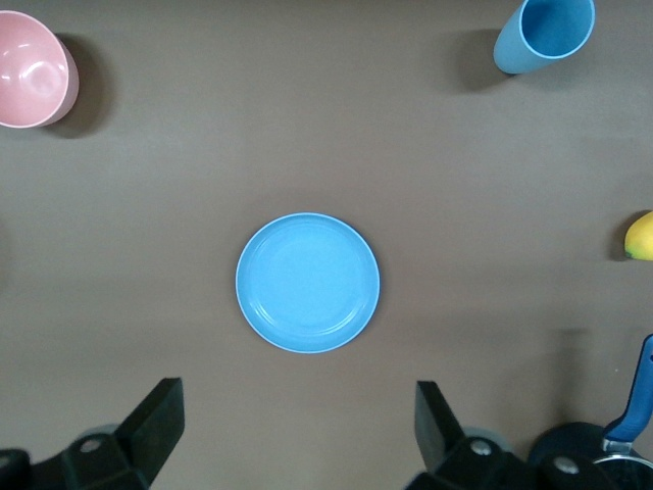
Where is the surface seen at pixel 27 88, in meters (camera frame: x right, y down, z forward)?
(-0.407, -0.213, 0.527)

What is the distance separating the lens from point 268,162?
547 mm

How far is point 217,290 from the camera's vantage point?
57.7 centimetres

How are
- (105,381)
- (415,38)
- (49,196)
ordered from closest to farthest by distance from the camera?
(415,38) < (49,196) < (105,381)

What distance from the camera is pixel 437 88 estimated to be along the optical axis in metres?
0.527

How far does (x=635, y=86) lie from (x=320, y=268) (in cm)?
48.7

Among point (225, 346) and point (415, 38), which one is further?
point (225, 346)

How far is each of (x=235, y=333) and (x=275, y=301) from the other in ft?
0.269

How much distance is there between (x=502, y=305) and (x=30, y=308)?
702 mm

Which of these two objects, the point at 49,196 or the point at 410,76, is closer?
the point at 410,76

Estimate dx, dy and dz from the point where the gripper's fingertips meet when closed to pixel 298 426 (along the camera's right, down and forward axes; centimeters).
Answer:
(-3.7, 21.8, 44.4)

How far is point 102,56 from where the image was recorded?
1.741ft

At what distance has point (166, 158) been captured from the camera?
549 mm

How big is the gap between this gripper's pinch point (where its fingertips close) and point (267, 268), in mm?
408

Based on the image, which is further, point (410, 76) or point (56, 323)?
point (56, 323)

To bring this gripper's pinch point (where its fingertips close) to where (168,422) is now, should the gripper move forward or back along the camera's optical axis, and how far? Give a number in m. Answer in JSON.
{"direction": "back", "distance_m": 0.027}

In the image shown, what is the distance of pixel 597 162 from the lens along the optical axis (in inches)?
21.14

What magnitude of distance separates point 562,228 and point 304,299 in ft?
1.242

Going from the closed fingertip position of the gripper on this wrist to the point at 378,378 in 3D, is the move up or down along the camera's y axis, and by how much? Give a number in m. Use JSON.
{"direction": "down", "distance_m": 0.138}

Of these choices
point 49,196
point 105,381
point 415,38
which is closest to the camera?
point 415,38

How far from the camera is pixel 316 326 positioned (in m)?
0.575

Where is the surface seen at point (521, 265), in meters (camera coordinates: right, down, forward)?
(0.275, 0.028, 0.561)

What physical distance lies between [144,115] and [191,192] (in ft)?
0.398

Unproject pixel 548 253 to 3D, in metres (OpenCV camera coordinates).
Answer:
(0.312, 0.010, 0.557)

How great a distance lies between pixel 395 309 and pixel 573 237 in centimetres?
27.1

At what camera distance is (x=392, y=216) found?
1.819 ft

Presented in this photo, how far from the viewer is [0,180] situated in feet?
1.835
